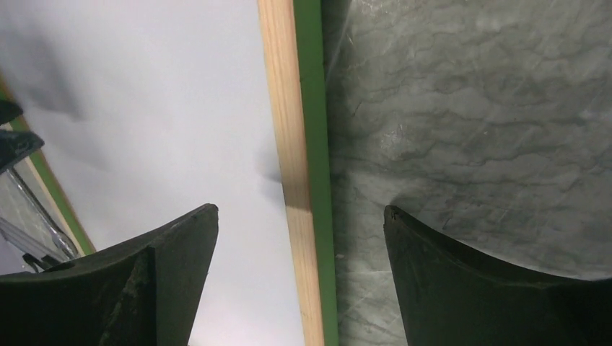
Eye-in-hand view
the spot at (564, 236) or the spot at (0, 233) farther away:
spot at (0, 233)
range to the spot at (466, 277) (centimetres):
7.1
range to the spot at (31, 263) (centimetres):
53.6
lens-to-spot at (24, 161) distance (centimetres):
38.5
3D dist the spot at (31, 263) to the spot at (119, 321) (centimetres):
64.8
